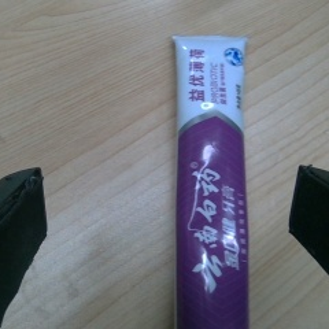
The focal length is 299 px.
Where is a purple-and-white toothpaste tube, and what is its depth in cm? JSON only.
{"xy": [210, 199], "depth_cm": 13.7}
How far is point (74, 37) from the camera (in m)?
0.198
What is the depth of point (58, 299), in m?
0.143
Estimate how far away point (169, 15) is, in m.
0.203
